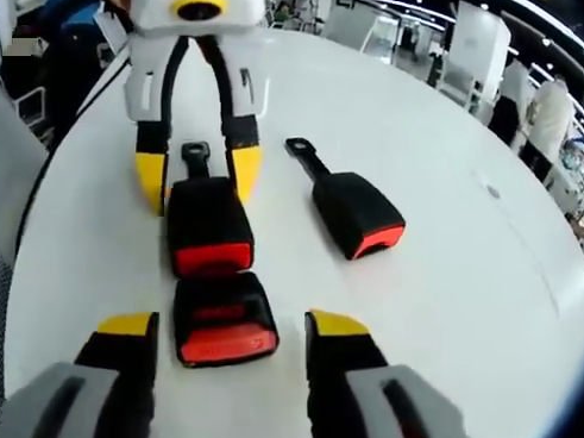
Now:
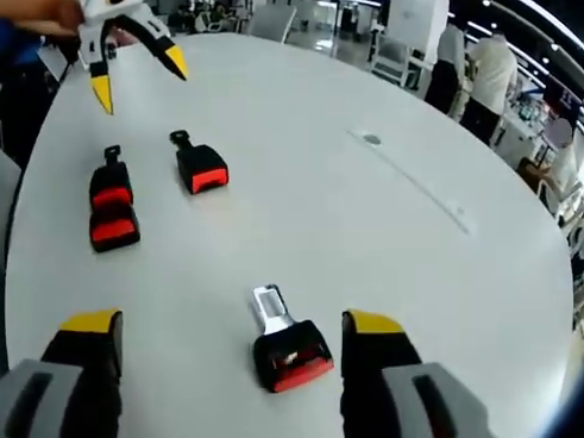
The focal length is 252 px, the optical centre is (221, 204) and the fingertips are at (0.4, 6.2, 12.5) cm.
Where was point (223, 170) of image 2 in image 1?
[397, 226]
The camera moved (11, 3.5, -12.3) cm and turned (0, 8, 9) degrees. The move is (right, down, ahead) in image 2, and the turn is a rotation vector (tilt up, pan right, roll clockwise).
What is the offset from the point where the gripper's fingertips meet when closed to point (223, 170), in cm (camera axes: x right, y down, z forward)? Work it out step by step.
Match in image 1: (397, 226)
Lens distortion: too large to triangulate
Depth by eye: about 29.1 cm
Right of the camera = (x - centre x) * depth / focal length = (223 - 221) * 29.1 / 252 = 0.2 cm
Down from the camera = (y - centre y) * depth / focal length = (170 - 204) * 29.1 / 252 = -3.9 cm
Offset = (right, down, depth) - fingertips = (0.2, -3.9, 29.1) - (0.4, 6.2, 12.5) = (-0.2, -10.1, 16.6) cm
Between the fingers? no
